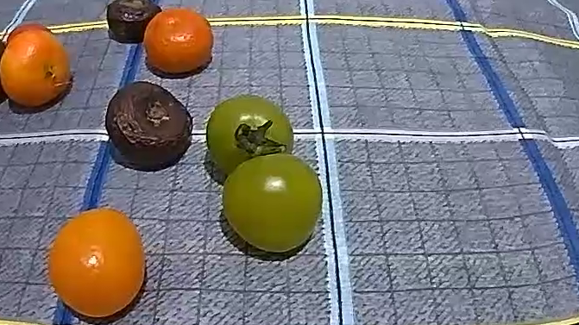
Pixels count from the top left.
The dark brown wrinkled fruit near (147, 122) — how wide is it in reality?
0.04 m.
